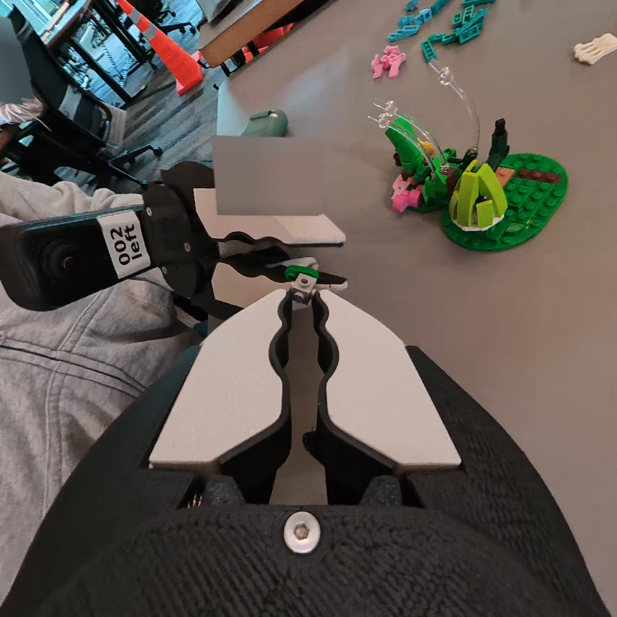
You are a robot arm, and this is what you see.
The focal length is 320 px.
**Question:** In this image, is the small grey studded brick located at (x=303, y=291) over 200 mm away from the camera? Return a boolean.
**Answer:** False

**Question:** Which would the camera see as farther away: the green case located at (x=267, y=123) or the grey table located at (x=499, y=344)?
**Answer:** The green case

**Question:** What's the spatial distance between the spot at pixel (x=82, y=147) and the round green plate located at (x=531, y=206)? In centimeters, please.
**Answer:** 272.7 cm

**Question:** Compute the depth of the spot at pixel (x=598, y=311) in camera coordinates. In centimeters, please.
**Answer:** 16.7 cm

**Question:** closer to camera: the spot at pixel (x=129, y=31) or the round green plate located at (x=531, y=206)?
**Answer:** The round green plate located at (x=531, y=206)

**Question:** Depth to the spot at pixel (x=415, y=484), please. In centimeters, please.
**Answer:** 6.0 cm

